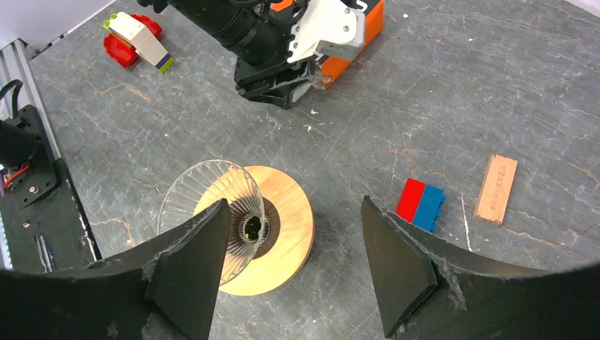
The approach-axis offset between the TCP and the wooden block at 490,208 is 8.9 centimeters.
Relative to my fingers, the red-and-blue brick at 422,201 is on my right.
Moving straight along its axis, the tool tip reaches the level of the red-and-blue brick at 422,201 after 9.5 centimeters.
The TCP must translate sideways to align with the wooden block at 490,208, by 20.3 centimeters to the right.
